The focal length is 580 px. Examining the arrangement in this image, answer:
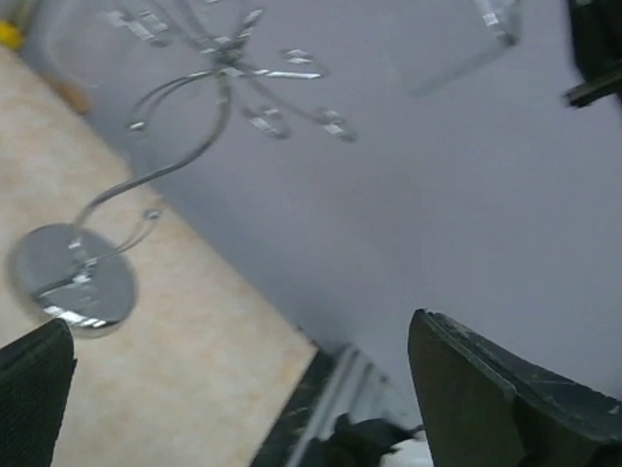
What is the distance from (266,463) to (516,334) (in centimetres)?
39.8

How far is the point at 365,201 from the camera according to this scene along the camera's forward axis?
0.83 meters

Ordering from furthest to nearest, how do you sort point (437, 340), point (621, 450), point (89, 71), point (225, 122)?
point (89, 71) → point (225, 122) → point (437, 340) → point (621, 450)

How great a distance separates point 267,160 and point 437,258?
0.28m

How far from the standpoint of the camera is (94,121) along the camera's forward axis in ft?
3.05

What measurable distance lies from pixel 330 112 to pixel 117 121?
359 millimetres

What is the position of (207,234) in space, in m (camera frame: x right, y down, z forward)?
(-0.159, 0.001, 0.866)

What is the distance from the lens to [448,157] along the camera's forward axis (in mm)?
773

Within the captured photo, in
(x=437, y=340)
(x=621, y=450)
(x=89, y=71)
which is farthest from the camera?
(x=89, y=71)

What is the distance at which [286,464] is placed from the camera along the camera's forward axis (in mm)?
672

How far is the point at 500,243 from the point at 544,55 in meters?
0.24

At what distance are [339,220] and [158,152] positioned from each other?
31.1 centimetres

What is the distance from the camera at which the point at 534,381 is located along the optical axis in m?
0.10

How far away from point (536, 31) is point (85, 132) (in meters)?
0.61

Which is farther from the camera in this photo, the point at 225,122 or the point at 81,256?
the point at 225,122

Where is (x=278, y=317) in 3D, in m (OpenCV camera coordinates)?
(-0.050, 0.123, 0.847)

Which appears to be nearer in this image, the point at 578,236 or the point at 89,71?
the point at 578,236

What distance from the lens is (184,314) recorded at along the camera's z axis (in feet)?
2.37

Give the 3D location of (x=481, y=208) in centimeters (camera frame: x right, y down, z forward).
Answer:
(21.9, -3.2, 78.3)

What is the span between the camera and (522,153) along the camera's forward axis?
0.74m

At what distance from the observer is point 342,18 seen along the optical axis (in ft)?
2.47

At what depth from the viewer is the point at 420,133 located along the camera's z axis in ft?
2.54

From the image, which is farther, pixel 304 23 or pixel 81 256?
pixel 304 23
